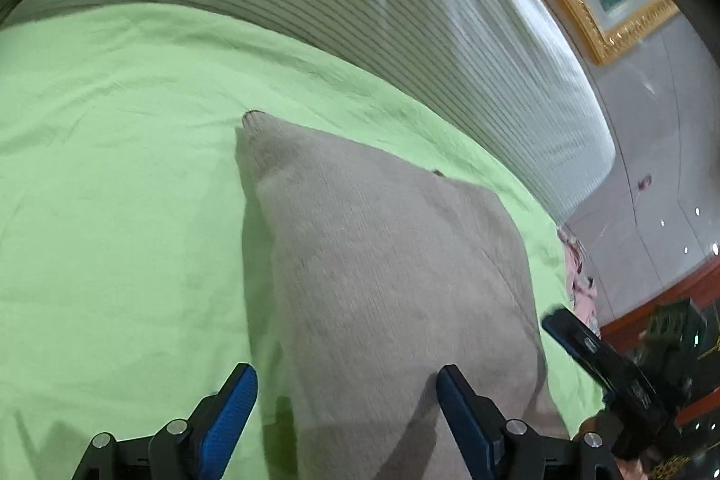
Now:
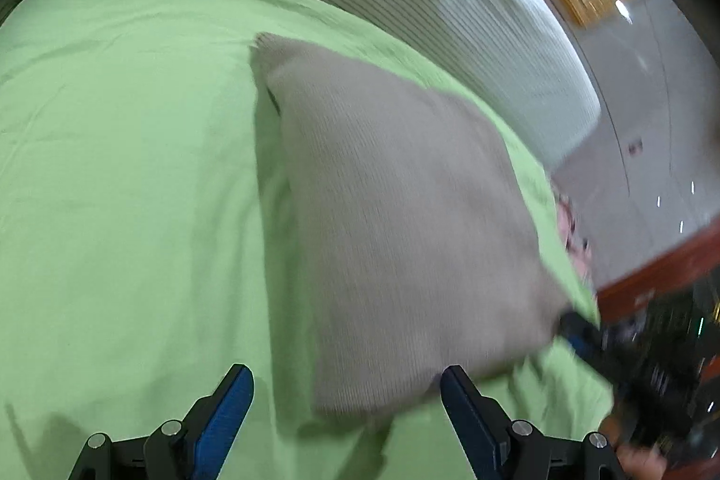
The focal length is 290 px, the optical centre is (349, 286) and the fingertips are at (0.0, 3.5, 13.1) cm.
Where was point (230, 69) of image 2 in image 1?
[212, 165]
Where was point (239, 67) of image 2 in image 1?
[224, 162]
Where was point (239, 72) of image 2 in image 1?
[223, 169]
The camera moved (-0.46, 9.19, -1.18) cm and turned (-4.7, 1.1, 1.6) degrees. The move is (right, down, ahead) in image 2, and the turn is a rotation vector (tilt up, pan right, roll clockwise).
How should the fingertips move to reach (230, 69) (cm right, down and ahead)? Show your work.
Same point in image 1: (212, 165)
Lens distortion: too large to triangulate
Depth by eye ≈ 18.0 cm
Right of the camera ≈ -10.2 cm
Down from the camera ≈ -18.5 cm
From the fingertips = (right, down, depth) - fingertips = (-10.2, -18.5, 18.0) - (0.0, 3.5, 13.1) = (-10.2, -22.0, 4.9) cm
Would closing now pinch that exact spot? no
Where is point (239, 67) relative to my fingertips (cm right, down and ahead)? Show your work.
Same point in image 1: (224, 162)
Lens distortion: too large to triangulate
Depth by eye ≈ 18.3 cm
Right of the camera ≈ -9.4 cm
Down from the camera ≈ -18.8 cm
From the fingertips = (right, down, depth) - fingertips = (-9.4, -18.8, 18.3) - (0.0, 3.5, 13.1) = (-9.4, -22.3, 5.2) cm
Would closing now pinch that exact spot? no
